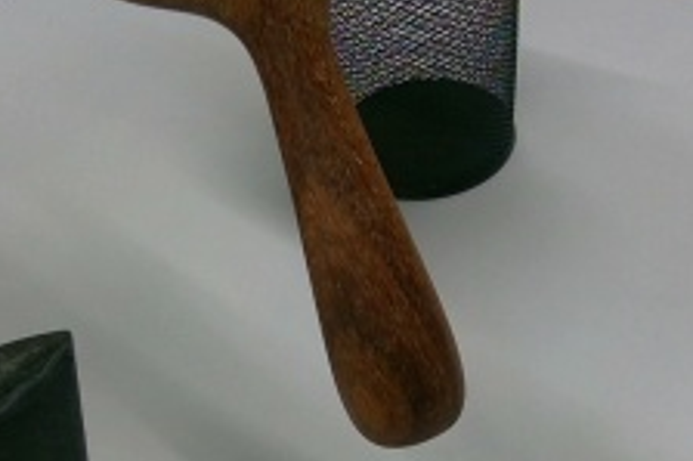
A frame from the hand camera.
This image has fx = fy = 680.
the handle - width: 2.3 cm
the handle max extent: 9.7 cm
